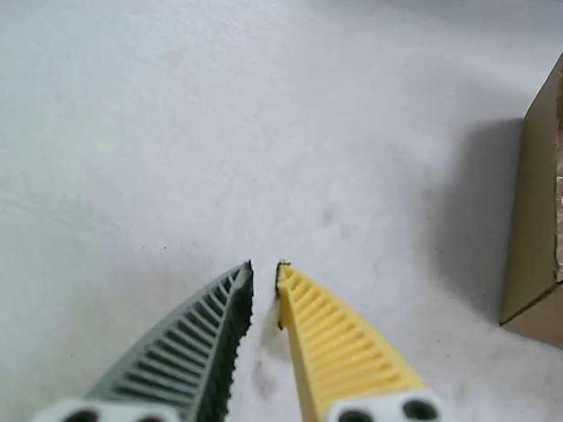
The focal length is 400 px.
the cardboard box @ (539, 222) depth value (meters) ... 0.18
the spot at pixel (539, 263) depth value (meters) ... 0.17
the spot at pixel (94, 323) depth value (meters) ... 0.20
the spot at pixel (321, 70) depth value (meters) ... 0.30
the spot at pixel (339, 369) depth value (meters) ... 0.09
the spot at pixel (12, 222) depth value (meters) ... 0.24
